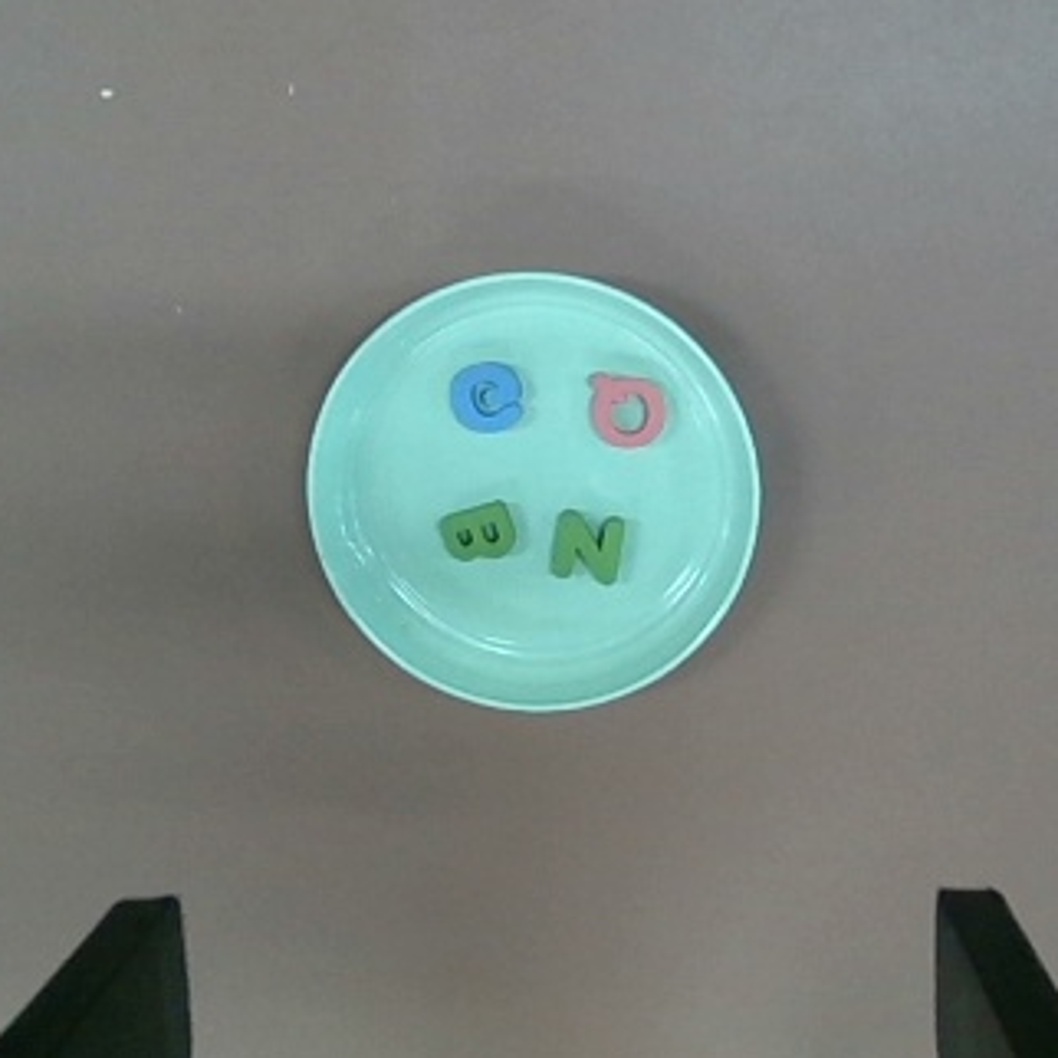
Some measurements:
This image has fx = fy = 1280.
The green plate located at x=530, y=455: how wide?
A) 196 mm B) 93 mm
A
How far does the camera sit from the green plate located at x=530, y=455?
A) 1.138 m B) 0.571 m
B
